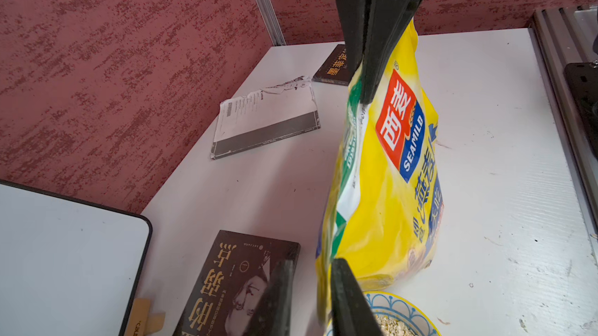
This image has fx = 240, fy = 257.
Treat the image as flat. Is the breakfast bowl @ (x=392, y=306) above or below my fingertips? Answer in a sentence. The breakfast bowl @ (x=392, y=306) appears below the fingertips in the image.
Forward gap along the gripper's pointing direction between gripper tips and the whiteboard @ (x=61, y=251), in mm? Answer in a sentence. That'd be 143 mm.
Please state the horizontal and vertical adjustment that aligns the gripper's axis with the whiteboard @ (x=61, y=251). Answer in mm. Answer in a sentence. The in-plane displacement from the gripper axis to the whiteboard @ (x=61, y=251) amounts to 318 mm to the left and 168 mm down.
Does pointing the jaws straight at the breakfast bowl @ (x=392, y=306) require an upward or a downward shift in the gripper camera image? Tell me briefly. In the picture, down.
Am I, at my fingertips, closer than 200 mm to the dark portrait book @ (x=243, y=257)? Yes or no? No
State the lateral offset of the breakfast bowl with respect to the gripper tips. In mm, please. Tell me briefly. Should be 85 mm to the right.
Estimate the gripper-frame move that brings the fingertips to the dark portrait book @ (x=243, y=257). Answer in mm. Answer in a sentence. Move 104 mm to the left, 227 mm down and 180 mm forward.
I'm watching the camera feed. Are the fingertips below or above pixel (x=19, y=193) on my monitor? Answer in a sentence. In the frame, the fingertips are below pixel (x=19, y=193).
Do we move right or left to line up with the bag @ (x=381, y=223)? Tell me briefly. Right, that's it.
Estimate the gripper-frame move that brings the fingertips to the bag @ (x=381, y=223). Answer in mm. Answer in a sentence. The TCP reaches the bag @ (x=381, y=223) after a tool-frame translation of 46 mm to the right, 33 mm down and 55 mm forward.
